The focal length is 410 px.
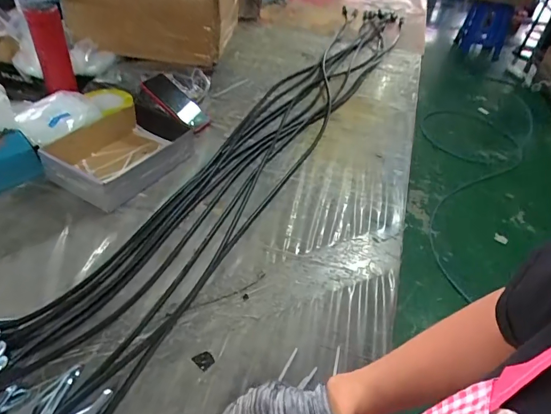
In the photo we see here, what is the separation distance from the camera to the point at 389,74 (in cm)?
124.1

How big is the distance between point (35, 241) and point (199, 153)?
361 millimetres

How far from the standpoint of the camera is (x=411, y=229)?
1766mm

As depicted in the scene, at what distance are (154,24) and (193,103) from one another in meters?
0.243

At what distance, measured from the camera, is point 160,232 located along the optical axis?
687mm

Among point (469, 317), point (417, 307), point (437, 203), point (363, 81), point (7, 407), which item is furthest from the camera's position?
point (437, 203)

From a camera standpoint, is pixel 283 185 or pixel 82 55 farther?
pixel 82 55

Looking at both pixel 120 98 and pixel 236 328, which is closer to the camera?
pixel 236 328

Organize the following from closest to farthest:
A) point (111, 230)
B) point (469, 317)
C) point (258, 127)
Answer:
point (469, 317) → point (111, 230) → point (258, 127)

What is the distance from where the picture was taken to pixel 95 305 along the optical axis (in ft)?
1.850

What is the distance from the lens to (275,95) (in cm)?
110.4

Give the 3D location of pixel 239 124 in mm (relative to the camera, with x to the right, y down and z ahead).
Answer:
(-91, -209, 1019)

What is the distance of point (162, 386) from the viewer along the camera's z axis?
50.1cm

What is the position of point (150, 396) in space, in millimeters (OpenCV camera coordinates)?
(-151, 229, 490)

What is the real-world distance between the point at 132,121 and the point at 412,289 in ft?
3.964

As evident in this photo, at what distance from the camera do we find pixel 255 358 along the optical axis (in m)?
0.540

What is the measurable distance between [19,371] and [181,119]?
61.8 centimetres

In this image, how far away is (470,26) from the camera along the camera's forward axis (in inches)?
88.13

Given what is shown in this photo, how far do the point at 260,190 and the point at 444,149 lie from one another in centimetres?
180.9

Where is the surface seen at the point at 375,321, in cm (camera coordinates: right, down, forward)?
(14.7, 16.8, 59.6)

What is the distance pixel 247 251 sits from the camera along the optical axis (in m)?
0.676

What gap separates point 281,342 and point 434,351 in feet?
0.821

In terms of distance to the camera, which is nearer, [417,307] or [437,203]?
[417,307]
